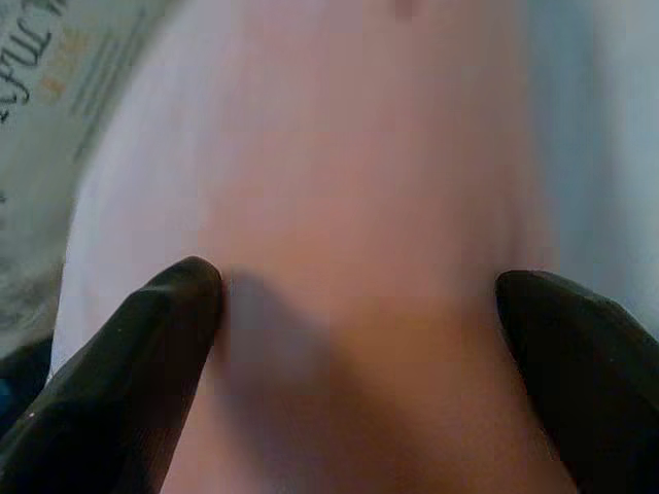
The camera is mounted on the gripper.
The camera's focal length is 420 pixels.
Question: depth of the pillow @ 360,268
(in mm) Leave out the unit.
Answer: 97

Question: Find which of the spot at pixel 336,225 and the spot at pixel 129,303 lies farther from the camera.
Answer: spot at pixel 336,225

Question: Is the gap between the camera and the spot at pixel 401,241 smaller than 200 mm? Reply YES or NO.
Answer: YES

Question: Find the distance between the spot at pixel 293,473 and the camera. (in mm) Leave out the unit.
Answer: 88

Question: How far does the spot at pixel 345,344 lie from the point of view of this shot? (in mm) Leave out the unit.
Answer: 93

